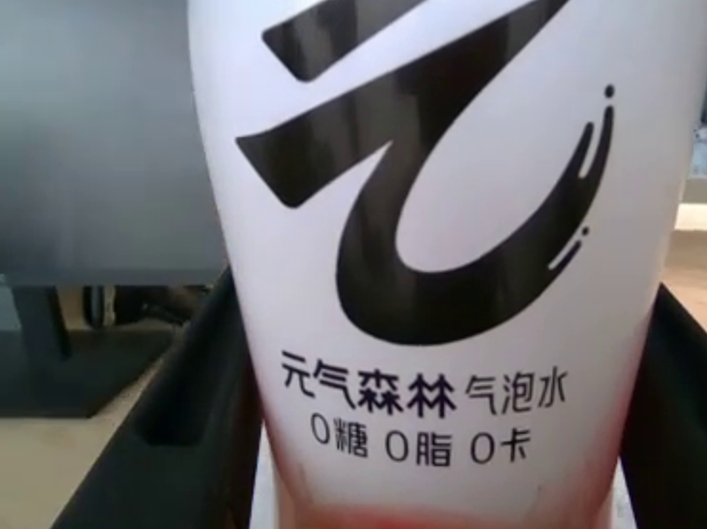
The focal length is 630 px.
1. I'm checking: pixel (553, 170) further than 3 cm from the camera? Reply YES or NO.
YES.
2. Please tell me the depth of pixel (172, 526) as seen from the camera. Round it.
Its depth is about 7 cm.
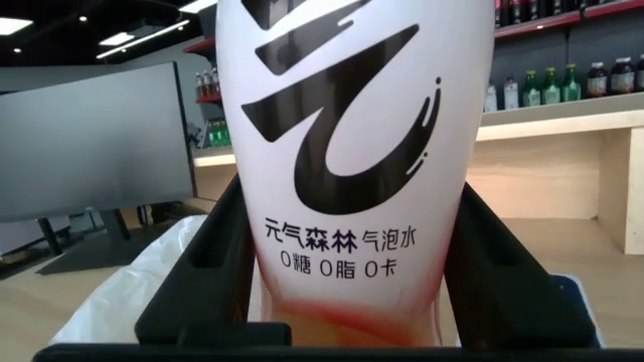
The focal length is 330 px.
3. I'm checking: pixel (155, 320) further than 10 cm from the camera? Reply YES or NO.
NO.
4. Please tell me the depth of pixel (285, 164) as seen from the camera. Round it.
Its depth is about 7 cm.
